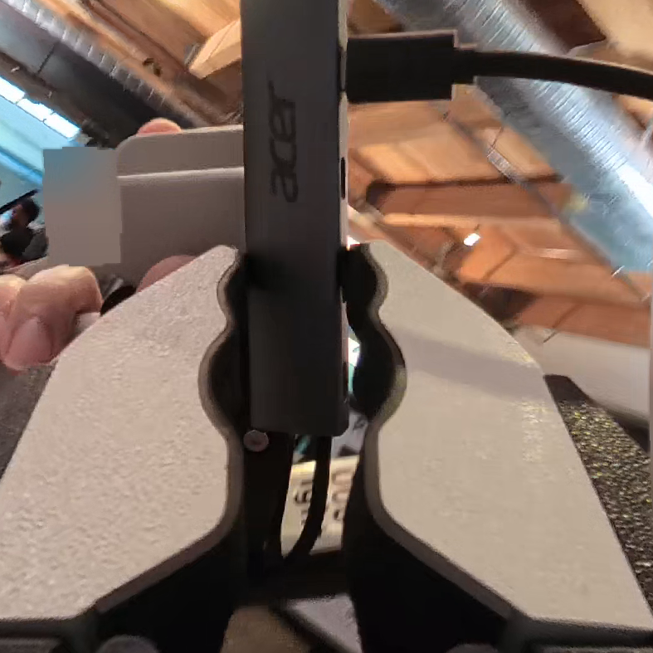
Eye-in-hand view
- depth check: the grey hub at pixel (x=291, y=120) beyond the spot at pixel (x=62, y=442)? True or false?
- true
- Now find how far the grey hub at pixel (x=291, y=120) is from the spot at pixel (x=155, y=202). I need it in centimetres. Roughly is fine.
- 4 centimetres
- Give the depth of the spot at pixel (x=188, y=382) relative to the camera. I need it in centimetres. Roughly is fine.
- 9 centimetres
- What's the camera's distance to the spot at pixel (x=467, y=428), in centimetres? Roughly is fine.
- 9 centimetres
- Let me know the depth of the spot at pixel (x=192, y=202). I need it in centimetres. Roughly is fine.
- 15 centimetres
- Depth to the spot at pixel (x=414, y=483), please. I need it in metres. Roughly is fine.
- 0.08 metres
